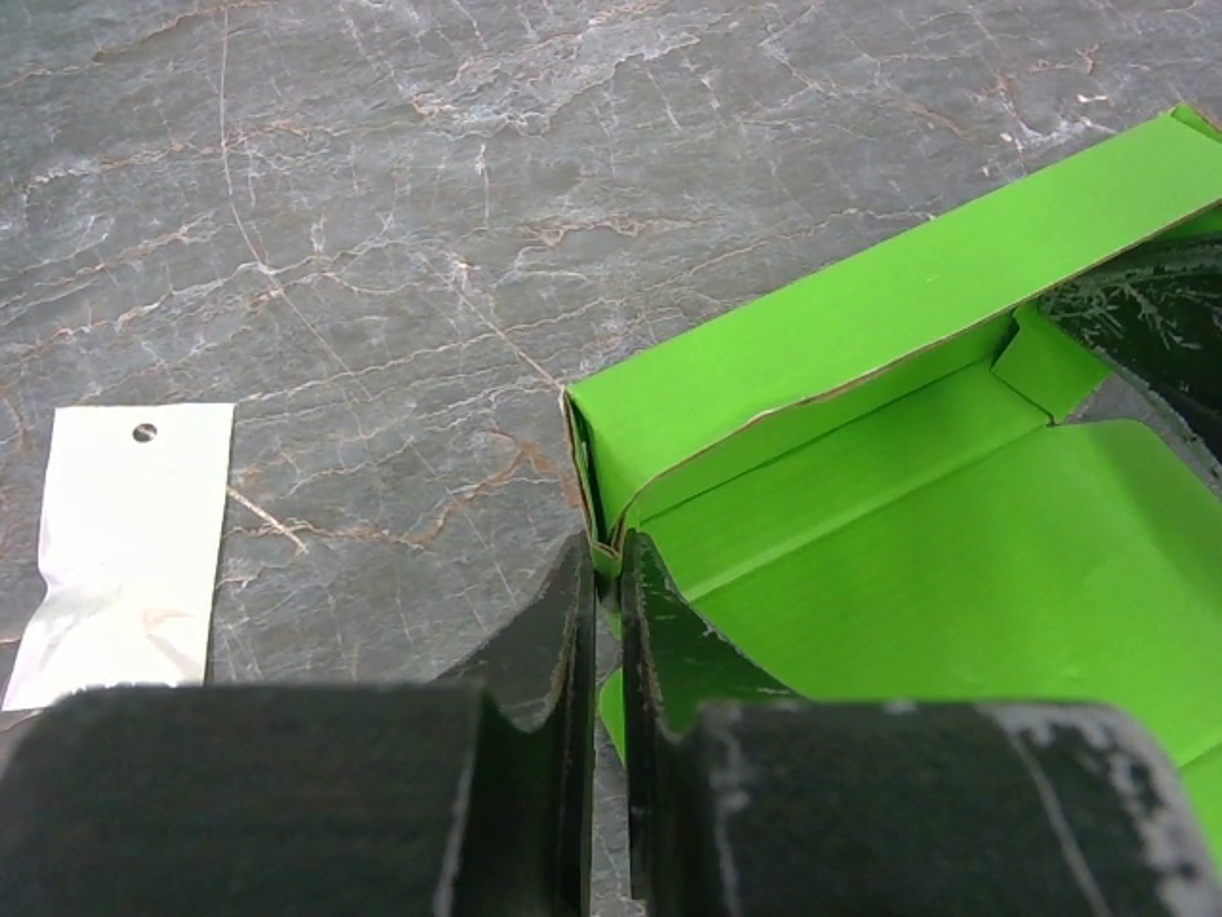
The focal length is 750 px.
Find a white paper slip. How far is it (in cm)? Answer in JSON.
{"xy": [134, 495], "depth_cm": 19.5}
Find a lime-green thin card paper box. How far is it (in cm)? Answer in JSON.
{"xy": [846, 459], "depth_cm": 19.4}
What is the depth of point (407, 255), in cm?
22.1
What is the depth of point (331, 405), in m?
0.20
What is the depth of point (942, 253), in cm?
12.5
